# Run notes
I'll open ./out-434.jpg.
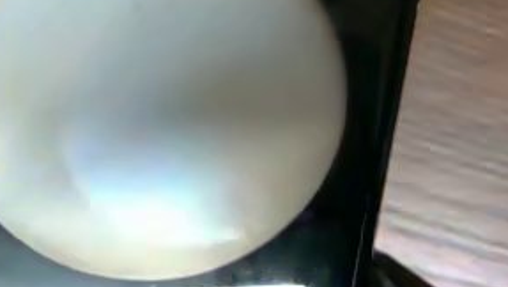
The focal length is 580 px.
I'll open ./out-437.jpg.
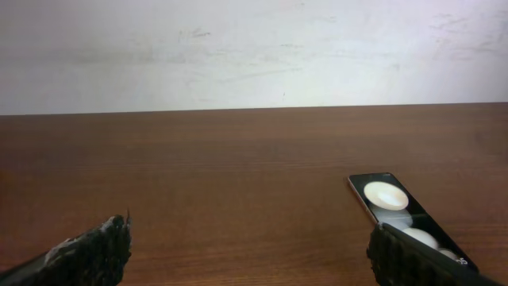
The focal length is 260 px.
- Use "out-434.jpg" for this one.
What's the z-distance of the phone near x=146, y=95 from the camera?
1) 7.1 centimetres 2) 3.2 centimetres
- 1)
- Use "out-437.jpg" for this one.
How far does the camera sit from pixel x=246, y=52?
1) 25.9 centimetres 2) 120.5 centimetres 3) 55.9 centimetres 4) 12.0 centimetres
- 3)
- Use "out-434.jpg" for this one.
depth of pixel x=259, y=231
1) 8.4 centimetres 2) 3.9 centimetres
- 1)
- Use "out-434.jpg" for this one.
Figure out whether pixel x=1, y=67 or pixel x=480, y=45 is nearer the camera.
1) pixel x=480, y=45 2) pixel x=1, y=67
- 2)
